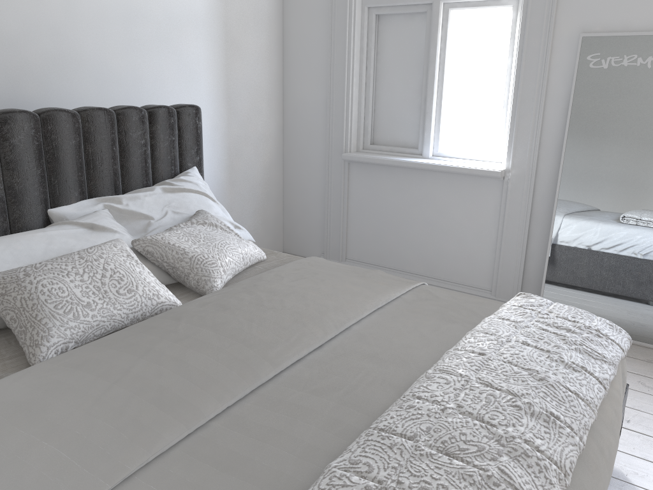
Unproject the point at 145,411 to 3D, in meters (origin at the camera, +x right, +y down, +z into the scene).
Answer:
(-0.40, 0.37, 1.26)

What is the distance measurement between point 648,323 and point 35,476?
9.42ft

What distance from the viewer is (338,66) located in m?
3.75

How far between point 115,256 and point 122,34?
1.59 metres

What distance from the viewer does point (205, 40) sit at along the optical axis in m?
3.40

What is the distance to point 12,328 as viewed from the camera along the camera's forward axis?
1605 millimetres

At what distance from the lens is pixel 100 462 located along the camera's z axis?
1.13 meters

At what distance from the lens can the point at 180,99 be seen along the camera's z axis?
3.32 meters

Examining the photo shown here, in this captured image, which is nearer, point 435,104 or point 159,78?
point 159,78

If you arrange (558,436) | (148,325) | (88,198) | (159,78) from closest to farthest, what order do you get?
1. (558,436)
2. (148,325)
3. (88,198)
4. (159,78)

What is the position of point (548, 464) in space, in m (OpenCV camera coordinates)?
(0.44, 0.44, 1.12)

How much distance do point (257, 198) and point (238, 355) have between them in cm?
265

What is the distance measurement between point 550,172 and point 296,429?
8.01 ft

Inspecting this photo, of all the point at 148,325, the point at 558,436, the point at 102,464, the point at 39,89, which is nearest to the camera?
the point at 102,464

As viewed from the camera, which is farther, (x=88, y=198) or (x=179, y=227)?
(x=88, y=198)

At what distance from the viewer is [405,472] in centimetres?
105

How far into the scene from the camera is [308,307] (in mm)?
1777

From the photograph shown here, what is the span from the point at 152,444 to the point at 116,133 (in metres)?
1.65

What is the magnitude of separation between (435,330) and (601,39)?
1993 millimetres

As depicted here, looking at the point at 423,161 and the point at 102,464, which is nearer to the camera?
the point at 102,464

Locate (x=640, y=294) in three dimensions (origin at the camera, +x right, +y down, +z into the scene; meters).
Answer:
(1.62, 0.27, 2.92)

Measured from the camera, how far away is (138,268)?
1893 mm

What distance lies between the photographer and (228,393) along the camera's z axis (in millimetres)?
1354
